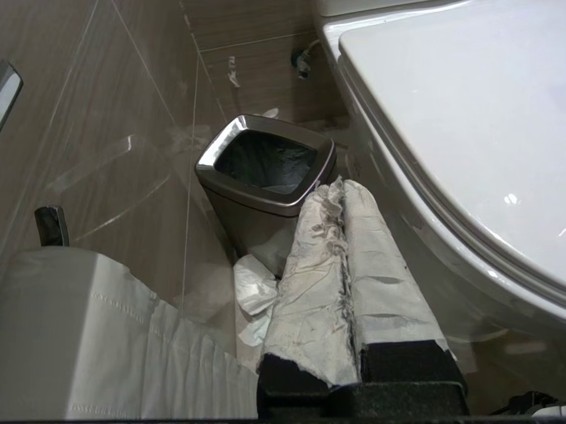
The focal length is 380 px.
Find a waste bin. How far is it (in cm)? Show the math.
Location: (267, 159)
Edges: (229, 238), (287, 122)
Size in the image = sqrt((287 - 229)^2 + (238 - 122)^2) = 130 px
Physical size ≈ 27.4 cm
Depth = focal length * physical size / size in the image = 380 * 27.4 / 130 = 80.1 cm
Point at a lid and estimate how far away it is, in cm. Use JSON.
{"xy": [519, 95], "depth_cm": 46.8}
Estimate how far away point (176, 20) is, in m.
0.878
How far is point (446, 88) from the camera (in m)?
0.492
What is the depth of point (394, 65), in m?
0.539
